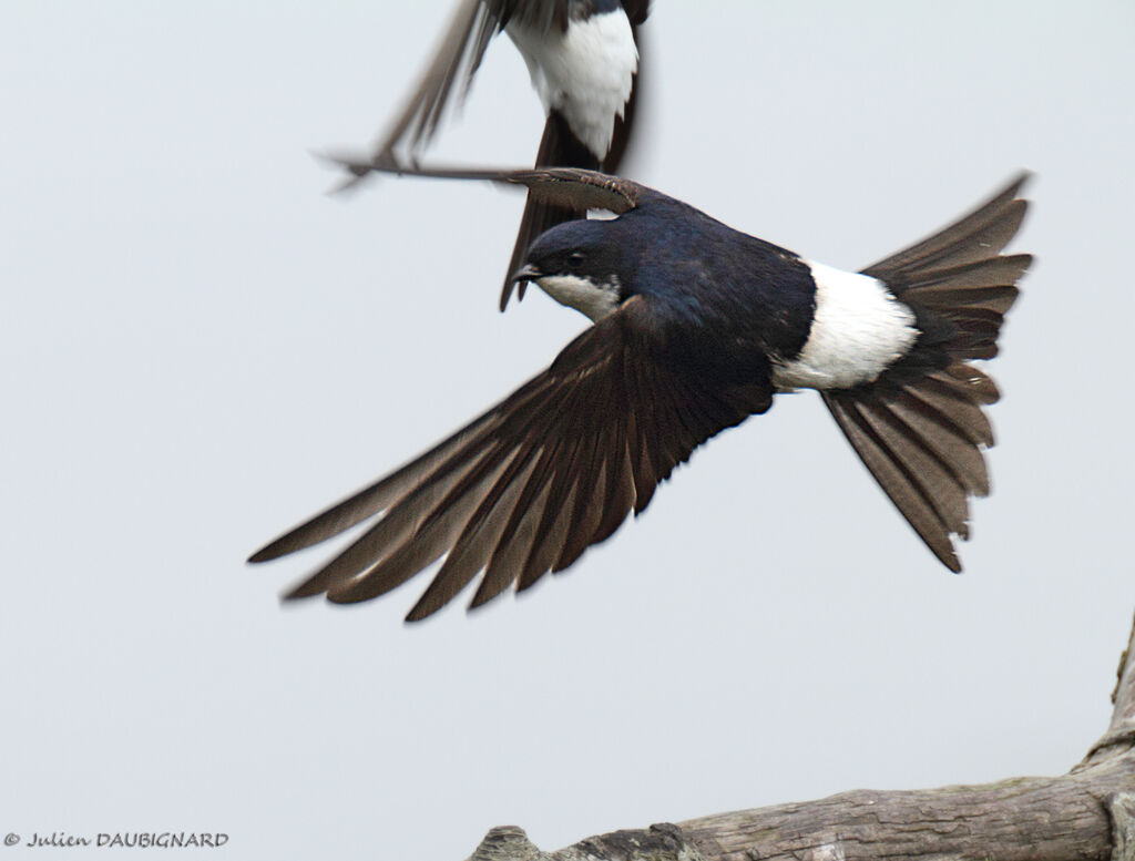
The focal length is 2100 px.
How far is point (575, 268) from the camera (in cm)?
43.2
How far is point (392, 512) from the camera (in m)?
0.404
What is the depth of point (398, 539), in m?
0.403
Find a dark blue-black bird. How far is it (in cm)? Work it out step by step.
Position in the image: (688, 389)
Opposite edges: (251, 560), (1029, 265)
Apparent span = √((1029 - 251)² + (560 - 265)²) = 832 px
True span ≈ 17.0 cm
Distance = focal length · true span / apparent span = 2100 · 17.0 / 832 = 42.9 cm
